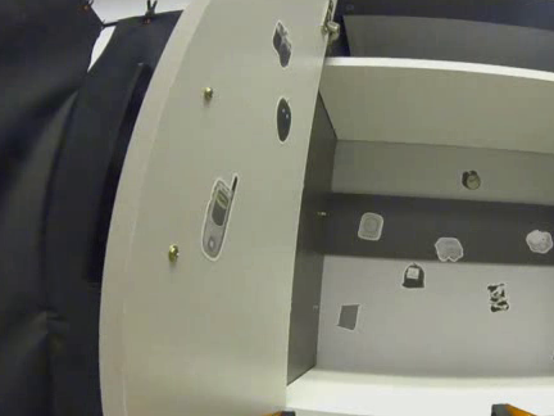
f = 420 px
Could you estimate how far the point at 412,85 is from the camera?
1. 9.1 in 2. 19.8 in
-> 2. 19.8 in
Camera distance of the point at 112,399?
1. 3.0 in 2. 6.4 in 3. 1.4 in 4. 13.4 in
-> 2. 6.4 in
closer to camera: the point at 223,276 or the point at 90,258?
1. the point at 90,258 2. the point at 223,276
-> 2. the point at 223,276
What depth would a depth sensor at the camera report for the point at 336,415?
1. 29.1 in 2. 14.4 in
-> 2. 14.4 in
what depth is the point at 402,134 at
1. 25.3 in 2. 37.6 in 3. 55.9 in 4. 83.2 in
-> 1. 25.3 in
